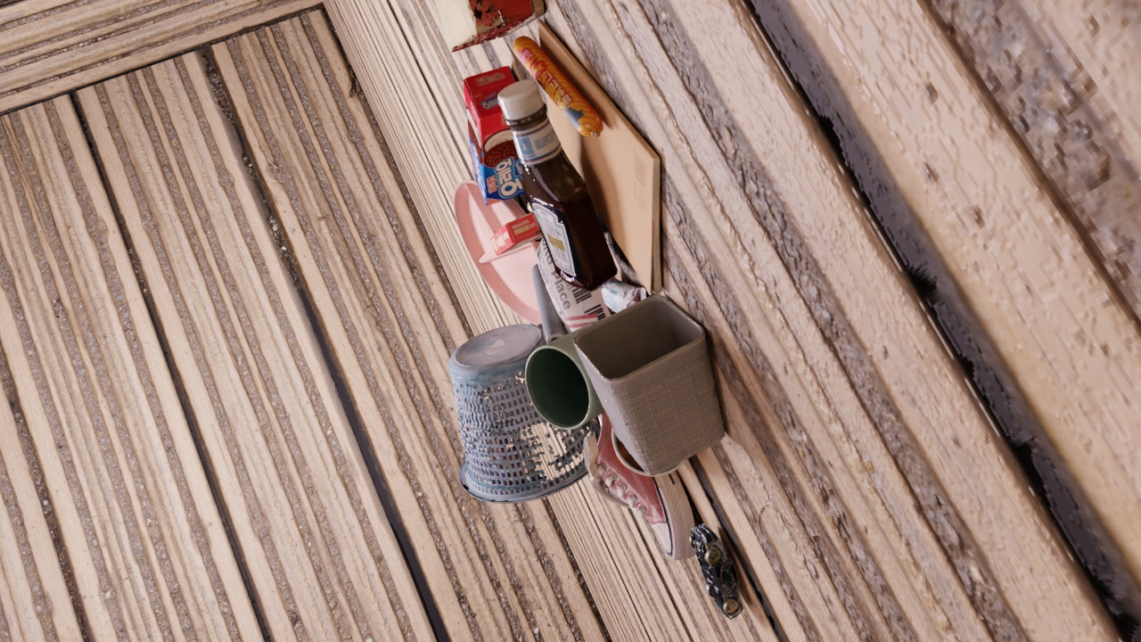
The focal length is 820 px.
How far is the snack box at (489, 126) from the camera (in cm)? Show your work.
Edges: (488, 71), (502, 200)
Actual size ≈ 15.3 cm
Apparent size = sqrt((502 - 488)^2 + (200 - 71)^2) = 130 px
Depth = focal length * actual size / apparent size = 820 * 15.3 / 130 = 96.5 cm
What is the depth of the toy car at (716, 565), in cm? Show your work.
Edges: (702, 523), (735, 617)
Actual size ≈ 10.4 cm
Apparent size = sqrt((735 - 702)^2 + (617 - 523)^2) = 100 px
Depth = focal length * actual size / apparent size = 820 * 10.4 / 100 = 85.3 cm
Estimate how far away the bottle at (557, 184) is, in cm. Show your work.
Edges: (510, 84), (595, 290)
Actual size ≈ 20.1 cm
Apparent size = sqrt((595 - 510)^2 + (290 - 84)^2) = 223 px
Depth = focal length * actual size / apparent size = 820 * 20.1 / 223 = 73.9 cm
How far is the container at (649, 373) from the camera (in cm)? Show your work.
Edges: (625, 308), (693, 455)
Actual size ≈ 13.7 cm
Apparent size = sqrt((693 - 625)^2 + (455 - 308)^2) = 162 px
Depth = focal length * actual size / apparent size = 820 * 13.7 / 162 = 69.3 cm
